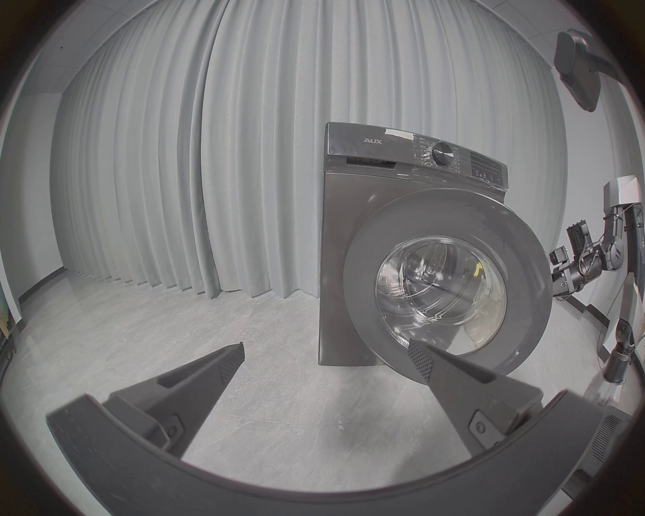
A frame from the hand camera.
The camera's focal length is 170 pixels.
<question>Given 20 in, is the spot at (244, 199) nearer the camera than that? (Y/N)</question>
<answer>N</answer>
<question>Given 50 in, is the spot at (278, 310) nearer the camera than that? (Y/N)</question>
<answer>Y</answer>
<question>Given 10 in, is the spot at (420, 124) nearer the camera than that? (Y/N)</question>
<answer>N</answer>
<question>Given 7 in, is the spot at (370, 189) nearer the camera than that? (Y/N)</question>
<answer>N</answer>
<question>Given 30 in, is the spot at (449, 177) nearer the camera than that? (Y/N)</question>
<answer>Y</answer>
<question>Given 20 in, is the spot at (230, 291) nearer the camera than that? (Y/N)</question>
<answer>N</answer>
